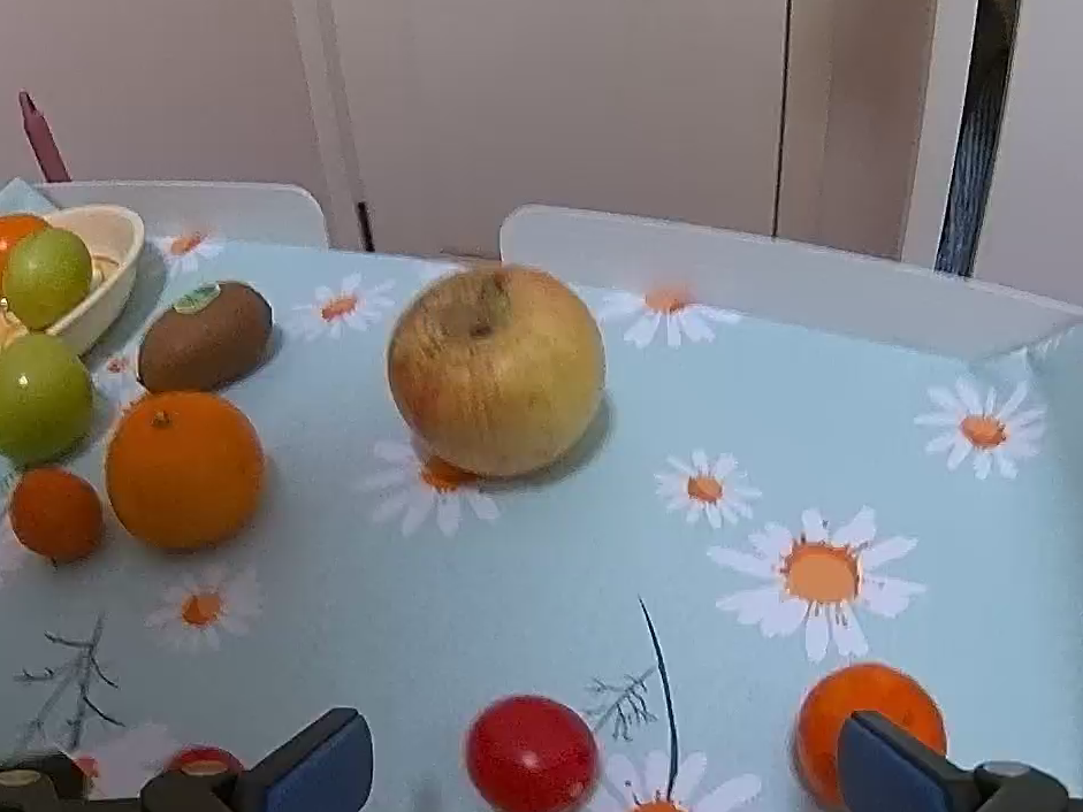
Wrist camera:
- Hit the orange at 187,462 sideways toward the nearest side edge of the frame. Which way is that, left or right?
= left
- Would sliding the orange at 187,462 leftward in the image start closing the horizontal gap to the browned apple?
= no
